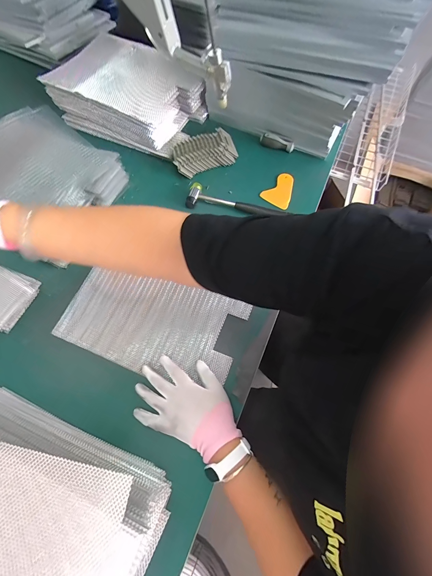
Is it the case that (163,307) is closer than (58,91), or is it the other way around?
(163,307)

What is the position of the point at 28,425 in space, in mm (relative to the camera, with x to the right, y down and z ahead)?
(-275, 201, 383)

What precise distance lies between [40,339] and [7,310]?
0.080m

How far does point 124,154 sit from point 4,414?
612 millimetres

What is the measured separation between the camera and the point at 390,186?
1048mm

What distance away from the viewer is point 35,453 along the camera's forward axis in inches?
11.62

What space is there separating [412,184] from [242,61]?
93.1cm

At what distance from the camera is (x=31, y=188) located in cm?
55.9

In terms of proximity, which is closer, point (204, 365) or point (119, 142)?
point (204, 365)

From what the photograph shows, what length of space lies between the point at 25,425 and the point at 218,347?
31.3 cm

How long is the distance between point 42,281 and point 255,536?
0.549 metres

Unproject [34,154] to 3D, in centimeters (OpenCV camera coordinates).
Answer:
(-39.2, -28.8, 56.5)

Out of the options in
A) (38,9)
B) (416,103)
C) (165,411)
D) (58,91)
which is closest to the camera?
(165,411)

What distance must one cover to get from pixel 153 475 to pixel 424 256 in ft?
1.421

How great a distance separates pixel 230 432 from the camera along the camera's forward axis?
0.390 meters

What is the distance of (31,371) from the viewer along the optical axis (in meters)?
0.467

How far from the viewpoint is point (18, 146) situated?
0.563m

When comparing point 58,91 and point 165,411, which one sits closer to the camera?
point 165,411

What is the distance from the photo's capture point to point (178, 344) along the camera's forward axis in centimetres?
48.5

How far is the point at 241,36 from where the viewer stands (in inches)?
19.70

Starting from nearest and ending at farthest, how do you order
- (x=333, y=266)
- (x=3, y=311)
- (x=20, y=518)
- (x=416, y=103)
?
(x=333, y=266) → (x=20, y=518) → (x=3, y=311) → (x=416, y=103)

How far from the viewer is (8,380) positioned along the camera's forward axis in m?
0.457

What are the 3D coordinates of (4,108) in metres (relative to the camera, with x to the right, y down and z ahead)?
(-0.686, -0.582, 0.845)
